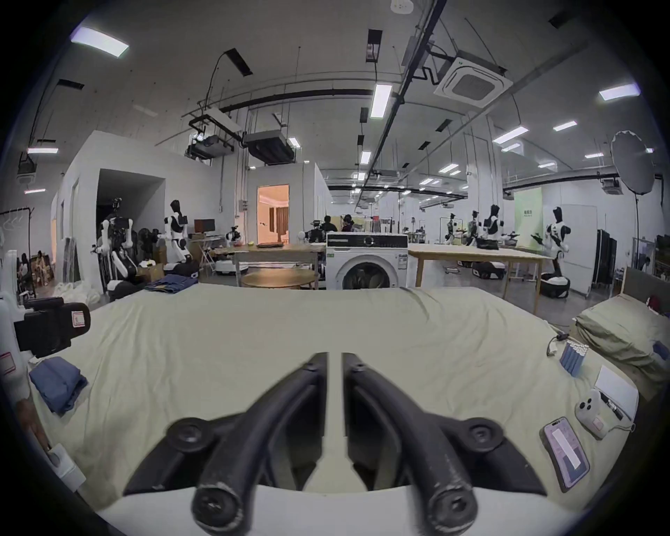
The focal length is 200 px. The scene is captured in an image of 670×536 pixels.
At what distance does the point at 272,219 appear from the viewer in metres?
6.79

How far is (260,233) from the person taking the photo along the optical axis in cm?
649.1

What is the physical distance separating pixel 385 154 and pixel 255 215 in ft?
19.37

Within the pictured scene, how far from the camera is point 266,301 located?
2.679ft

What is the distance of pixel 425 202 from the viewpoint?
713.7cm

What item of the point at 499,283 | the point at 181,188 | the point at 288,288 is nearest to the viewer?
the point at 288,288

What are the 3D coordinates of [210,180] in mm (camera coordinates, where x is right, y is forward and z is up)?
(-3866, 4972, 2725)

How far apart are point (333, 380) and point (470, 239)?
5583 mm

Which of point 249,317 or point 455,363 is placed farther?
point 249,317

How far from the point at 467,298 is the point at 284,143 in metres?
5.70

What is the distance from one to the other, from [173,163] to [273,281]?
4854 millimetres

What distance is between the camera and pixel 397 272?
1.38 meters

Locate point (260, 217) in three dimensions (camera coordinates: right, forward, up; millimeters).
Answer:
(-2616, 6546, 1772)

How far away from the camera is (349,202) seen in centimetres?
771.0

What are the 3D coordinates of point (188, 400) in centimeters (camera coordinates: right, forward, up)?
(-27.7, 25.1, -25.1)

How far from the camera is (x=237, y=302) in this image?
30.86 inches

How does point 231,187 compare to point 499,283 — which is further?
point 231,187

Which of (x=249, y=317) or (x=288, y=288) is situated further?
(x=288, y=288)

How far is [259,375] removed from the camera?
1.198 ft

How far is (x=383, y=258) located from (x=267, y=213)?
20.943 feet

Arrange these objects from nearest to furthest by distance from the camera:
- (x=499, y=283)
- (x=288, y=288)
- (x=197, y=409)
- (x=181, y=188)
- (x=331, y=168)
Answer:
(x=197, y=409) → (x=288, y=288) → (x=499, y=283) → (x=181, y=188) → (x=331, y=168)

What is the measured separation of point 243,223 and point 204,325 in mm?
6182

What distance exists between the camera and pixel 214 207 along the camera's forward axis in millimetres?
5243
